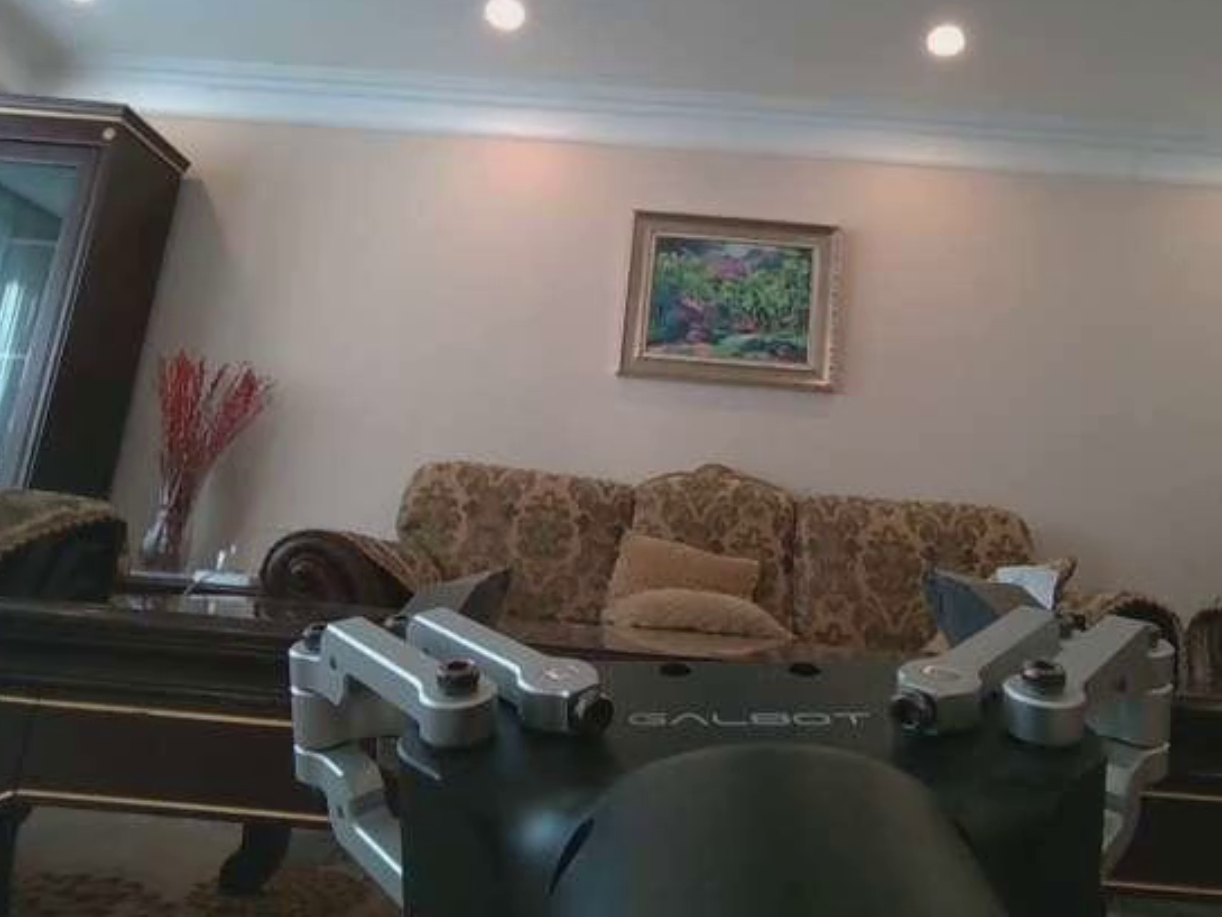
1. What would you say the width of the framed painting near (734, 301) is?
Measured across, the framed painting near (734, 301) comes to 79.1 cm.
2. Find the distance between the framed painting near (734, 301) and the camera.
From the lens, the framed painting near (734, 301) is about 330.8 cm away.
